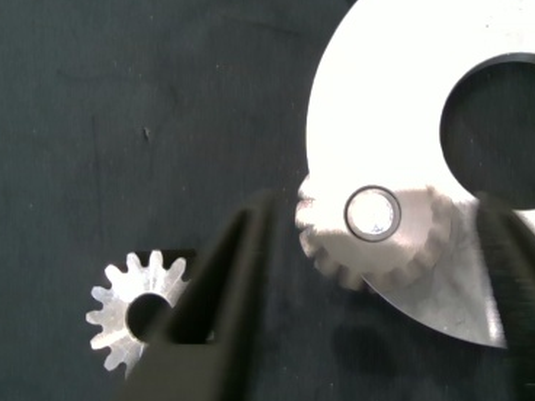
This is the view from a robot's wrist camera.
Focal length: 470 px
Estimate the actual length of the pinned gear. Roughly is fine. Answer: 0.04 meters.
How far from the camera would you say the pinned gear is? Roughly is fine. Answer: 0.12 meters.
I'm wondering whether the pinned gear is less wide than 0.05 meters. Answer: Yes.
